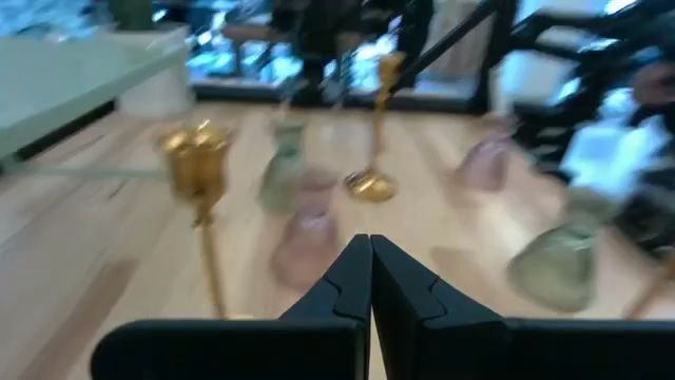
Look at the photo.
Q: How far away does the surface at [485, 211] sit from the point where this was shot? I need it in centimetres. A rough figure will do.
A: It's 42 cm away.
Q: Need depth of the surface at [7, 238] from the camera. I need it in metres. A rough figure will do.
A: The camera is 0.32 m from the surface at [7, 238].
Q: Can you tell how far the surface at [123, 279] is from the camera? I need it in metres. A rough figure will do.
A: Depth: 0.29 m.
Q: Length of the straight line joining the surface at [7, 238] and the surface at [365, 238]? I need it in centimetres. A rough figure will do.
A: I get 39 cm.
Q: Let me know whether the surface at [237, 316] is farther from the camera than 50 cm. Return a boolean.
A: false
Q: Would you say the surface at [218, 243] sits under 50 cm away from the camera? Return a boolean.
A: true
